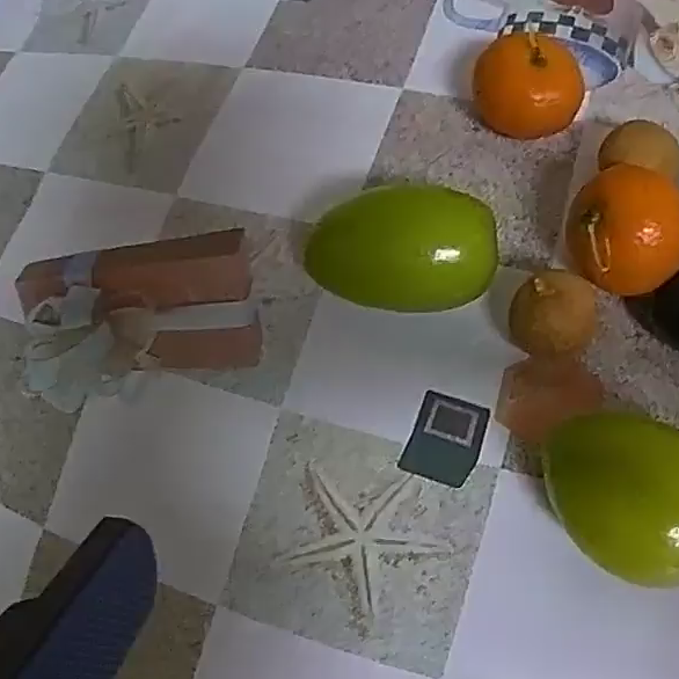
Operator: Which is more compact in actual size, the green fruit at (396,245) or the brown fruit at (550,312)?
Robot: The brown fruit
Operator: The green fruit at (396,245) stays where it is. Does the brown fruit at (550,312) need to be moved left or right to reach it?
Robot: Left
